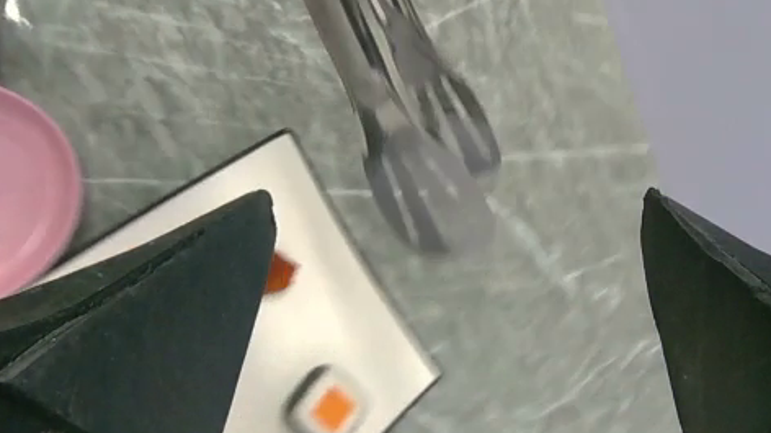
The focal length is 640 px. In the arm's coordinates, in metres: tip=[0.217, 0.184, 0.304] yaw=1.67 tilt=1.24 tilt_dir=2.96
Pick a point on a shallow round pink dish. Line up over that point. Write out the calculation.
Shallow round pink dish: pixel (12, 180)
Where the gripper would land: (142, 261)
Error right in the image ≈ -0.071 m
Error up in the image ≈ 0.037 m
Image right, in the arm's axes = (cos(yaw), sin(yaw)) = (cos(1.67), sin(1.67)) = (-0.099, 0.995)
Image up, in the arm's axes = (-sin(yaw), cos(yaw)) = (-0.995, -0.099)
Move = error right * image right + error up * image up = -0.071 * (-0.099, 0.995) + 0.037 * (-0.995, -0.099) = (-0.030, -0.074) m
Target = tip + move = (0.217, 0.184) + (-0.030, -0.074) = (0.187, 0.110) m
Distance to move = sqrt((-0.030)^2 + (-0.074)^2) = 0.080 m
Lined up already (within 0.02 m)? 0.080 >= 0.02, so no
